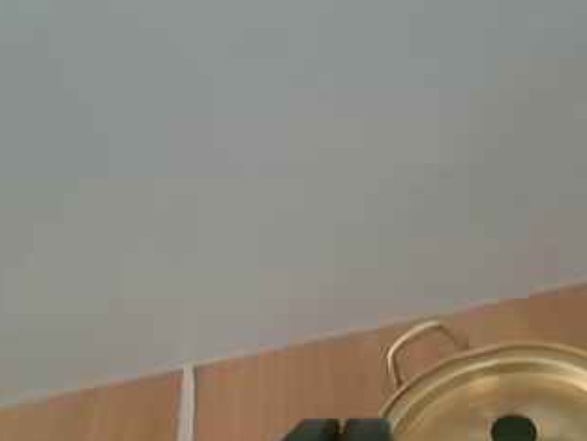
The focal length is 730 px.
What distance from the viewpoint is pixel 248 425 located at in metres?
0.530

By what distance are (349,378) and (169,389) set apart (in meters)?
0.142

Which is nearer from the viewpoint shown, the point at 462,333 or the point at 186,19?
the point at 186,19

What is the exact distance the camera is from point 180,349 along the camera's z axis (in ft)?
1.919

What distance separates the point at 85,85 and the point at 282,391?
25.0 centimetres

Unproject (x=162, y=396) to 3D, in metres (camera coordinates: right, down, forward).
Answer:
(-0.099, 0.135, 0.574)

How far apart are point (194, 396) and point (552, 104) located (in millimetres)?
337

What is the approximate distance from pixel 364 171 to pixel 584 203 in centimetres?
16.6

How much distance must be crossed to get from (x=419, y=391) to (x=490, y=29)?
223 millimetres

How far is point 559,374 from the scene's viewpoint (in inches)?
15.87

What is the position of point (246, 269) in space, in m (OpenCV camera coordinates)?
(-0.032, 0.036, 0.542)

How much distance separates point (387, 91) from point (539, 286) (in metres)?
0.211

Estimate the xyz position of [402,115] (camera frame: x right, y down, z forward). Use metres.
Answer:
(0.071, -0.068, 0.471)

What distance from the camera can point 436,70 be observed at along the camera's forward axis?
0.454 meters

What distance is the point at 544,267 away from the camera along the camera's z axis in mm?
546

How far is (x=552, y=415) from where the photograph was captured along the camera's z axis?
0.379 meters

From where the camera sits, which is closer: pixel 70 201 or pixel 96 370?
pixel 70 201

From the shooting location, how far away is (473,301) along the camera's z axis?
564mm

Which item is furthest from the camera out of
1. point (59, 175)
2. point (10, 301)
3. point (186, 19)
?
point (10, 301)

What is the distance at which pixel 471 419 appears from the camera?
0.393m

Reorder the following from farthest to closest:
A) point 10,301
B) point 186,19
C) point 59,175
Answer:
point 10,301, point 59,175, point 186,19

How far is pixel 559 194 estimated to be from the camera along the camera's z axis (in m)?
0.508

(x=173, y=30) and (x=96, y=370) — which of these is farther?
(x=96, y=370)
